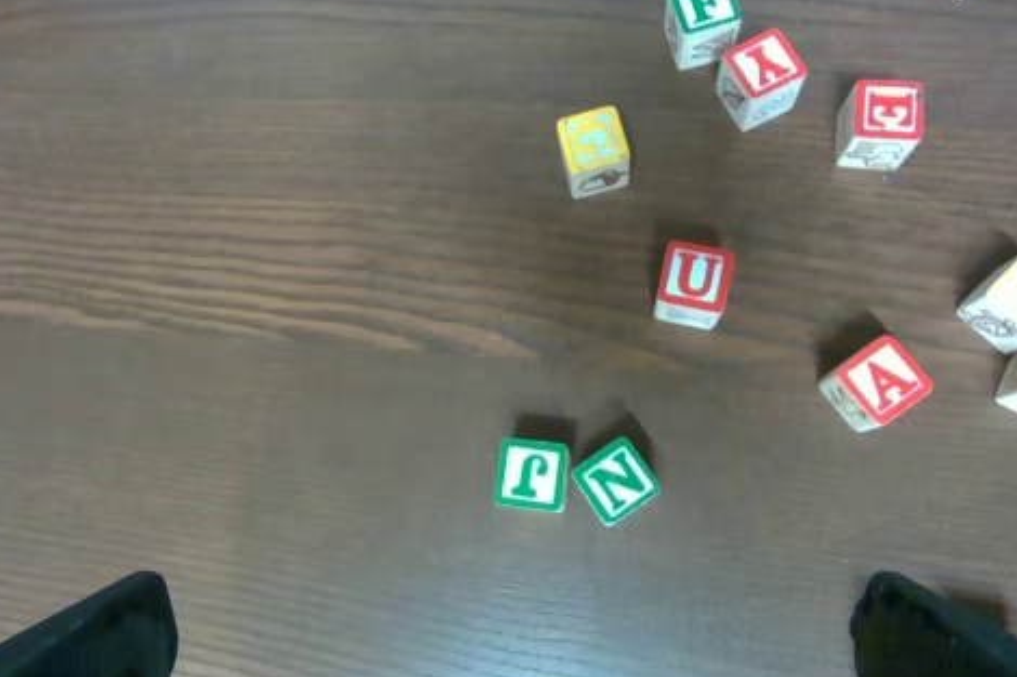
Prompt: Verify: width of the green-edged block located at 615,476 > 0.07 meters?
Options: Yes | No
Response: No

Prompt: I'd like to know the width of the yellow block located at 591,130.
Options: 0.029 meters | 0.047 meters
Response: 0.029 meters

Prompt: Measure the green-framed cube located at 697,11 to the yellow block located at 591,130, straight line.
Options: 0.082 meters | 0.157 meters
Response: 0.082 meters

